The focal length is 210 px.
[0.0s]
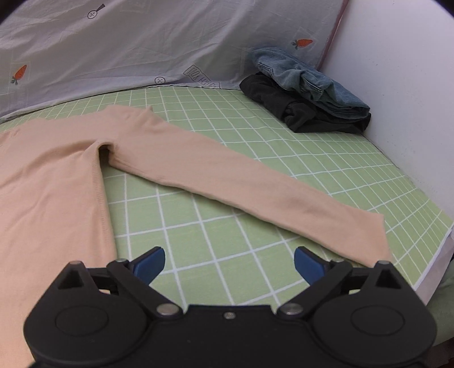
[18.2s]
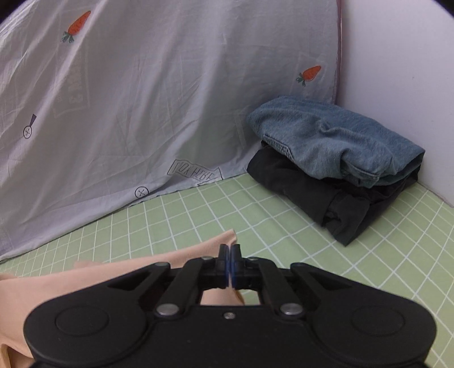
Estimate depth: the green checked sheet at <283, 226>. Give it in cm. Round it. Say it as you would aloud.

thirty centimetres

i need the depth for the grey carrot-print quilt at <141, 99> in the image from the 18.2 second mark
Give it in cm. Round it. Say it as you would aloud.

thirty-three centimetres

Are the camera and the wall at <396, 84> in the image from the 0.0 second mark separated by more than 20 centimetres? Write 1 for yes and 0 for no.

1

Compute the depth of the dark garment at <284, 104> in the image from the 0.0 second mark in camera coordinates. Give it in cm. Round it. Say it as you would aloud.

forty-one centimetres

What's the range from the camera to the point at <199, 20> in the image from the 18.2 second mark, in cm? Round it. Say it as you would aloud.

twenty-seven centimetres

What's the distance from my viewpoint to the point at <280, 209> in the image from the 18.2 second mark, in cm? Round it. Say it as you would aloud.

thirty-three centimetres

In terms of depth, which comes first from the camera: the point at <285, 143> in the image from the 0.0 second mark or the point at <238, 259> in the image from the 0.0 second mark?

the point at <238, 259> in the image from the 0.0 second mark

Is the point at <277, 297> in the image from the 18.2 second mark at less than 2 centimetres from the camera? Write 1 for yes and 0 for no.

0

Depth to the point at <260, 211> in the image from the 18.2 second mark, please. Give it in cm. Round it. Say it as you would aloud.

thirty-four centimetres

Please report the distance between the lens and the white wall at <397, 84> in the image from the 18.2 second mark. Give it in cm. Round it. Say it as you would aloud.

twenty-nine centimetres

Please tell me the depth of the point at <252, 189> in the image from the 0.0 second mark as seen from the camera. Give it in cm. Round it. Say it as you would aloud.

twenty-six centimetres

